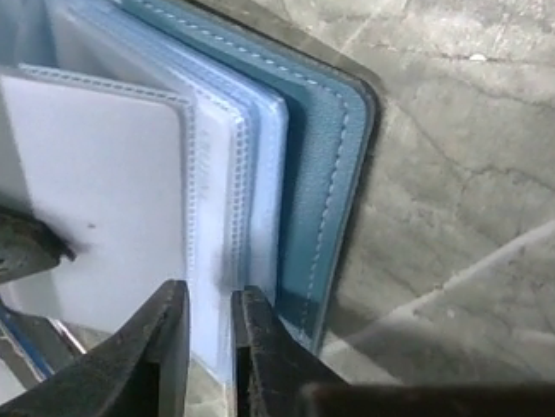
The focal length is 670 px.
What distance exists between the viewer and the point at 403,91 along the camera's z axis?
106 millimetres

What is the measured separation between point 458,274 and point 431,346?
0.064 ft

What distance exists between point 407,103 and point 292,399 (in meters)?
0.050

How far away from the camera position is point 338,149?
0.379ft

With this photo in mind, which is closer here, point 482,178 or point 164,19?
point 482,178

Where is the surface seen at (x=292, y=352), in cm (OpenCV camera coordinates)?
(0.2, 2.1, 9.9)

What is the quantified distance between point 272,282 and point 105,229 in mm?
42

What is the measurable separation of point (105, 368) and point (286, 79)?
56mm

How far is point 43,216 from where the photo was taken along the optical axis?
15.5 centimetres

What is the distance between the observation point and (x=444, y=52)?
98mm

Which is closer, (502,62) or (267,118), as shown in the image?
(502,62)

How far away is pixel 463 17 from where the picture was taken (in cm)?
9.3

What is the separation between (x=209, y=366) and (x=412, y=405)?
0.152 metres

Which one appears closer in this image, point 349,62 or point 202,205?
point 349,62

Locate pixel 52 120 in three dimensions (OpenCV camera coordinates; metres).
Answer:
(-0.046, -0.018, 0.134)

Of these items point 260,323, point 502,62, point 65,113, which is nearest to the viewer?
point 502,62

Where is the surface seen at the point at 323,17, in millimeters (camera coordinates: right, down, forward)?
(7, -31, 110)

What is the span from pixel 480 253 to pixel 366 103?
0.030 m

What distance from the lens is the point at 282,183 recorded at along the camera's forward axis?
0.409 ft

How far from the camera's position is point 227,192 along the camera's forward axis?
130 millimetres

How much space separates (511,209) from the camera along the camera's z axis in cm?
10.1

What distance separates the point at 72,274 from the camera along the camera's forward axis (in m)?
0.169

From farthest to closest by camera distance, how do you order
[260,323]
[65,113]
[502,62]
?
[65,113] → [260,323] → [502,62]
